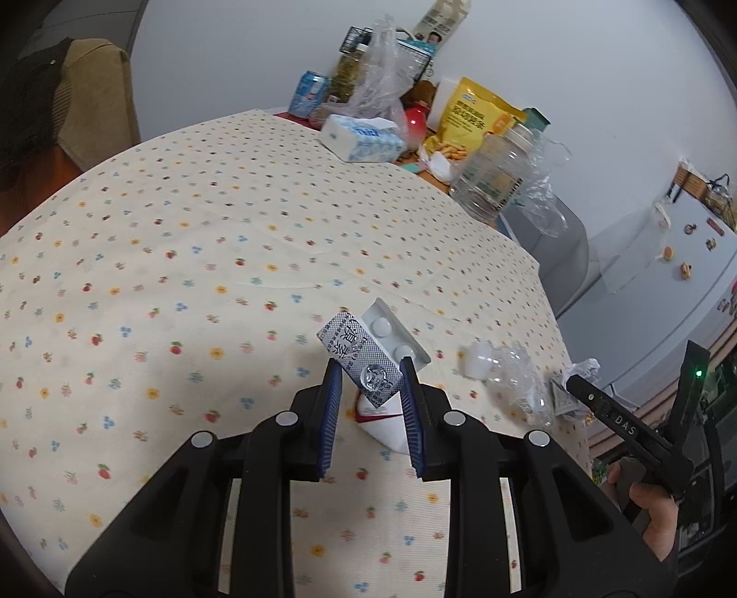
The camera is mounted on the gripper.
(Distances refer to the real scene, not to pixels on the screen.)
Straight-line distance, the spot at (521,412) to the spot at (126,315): 13.1 inches.
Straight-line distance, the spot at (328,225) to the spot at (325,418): 9.2 inches.
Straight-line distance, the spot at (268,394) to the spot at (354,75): 27.9 inches.
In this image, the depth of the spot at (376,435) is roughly 6.3 inches.
